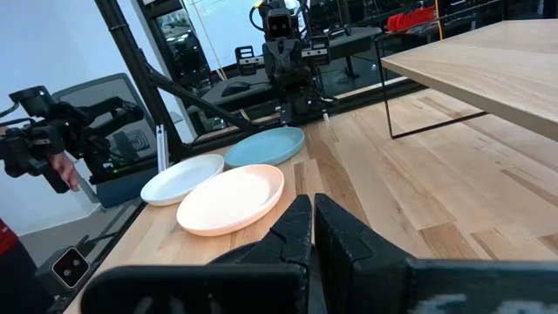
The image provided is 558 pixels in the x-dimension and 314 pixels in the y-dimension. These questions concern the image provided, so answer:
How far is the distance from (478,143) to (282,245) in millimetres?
470

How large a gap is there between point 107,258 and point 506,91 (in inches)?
21.71

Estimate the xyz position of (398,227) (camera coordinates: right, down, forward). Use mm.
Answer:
(132, 80, 326)

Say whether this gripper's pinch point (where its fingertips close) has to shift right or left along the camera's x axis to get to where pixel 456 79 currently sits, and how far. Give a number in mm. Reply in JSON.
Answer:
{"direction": "right", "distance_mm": 153}

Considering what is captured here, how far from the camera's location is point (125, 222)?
54.2cm

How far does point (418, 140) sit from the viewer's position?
49.3 cm

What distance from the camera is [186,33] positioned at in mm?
3386

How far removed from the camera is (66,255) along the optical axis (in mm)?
409

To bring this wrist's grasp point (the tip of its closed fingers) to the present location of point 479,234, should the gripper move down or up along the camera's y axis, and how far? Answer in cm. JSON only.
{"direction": "down", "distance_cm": 5.8}

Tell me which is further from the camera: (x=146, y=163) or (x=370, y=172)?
(x=146, y=163)

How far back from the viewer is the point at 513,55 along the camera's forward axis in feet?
0.923

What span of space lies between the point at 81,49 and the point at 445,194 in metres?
3.157

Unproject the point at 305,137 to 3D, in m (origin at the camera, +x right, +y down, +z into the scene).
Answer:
(0.051, -0.049, 0.666)

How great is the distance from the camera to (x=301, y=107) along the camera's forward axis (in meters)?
0.736

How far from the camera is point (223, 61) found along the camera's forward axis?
3.294 metres

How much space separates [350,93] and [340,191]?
0.521 meters

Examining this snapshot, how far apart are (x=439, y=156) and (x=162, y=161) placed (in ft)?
2.068

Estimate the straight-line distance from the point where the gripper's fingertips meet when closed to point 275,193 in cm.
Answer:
36.3

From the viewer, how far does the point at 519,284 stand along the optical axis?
0.035 meters

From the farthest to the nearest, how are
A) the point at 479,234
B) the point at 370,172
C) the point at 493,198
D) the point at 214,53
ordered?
the point at 214,53, the point at 370,172, the point at 493,198, the point at 479,234

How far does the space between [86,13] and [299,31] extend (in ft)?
9.097

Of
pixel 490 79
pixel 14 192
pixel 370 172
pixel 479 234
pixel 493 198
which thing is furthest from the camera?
pixel 14 192

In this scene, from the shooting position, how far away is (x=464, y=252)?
270 millimetres

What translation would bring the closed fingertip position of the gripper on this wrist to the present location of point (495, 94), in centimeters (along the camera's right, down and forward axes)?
(14.9, -6.6, 10.1)

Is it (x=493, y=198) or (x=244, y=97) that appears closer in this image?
(x=493, y=198)

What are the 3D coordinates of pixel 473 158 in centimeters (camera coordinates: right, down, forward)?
(26.9, 0.0, 39.8)

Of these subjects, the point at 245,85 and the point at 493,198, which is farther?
the point at 245,85
